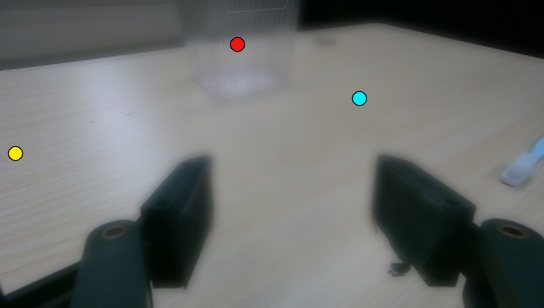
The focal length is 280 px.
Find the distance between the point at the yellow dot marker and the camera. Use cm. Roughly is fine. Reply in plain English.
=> Depth: 20 cm.
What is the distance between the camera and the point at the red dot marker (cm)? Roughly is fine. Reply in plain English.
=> Estimated at 27 cm.
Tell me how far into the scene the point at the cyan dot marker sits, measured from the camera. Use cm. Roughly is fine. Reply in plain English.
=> Looks like 31 cm.
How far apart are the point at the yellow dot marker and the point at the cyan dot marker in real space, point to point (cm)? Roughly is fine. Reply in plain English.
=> About 31 cm.
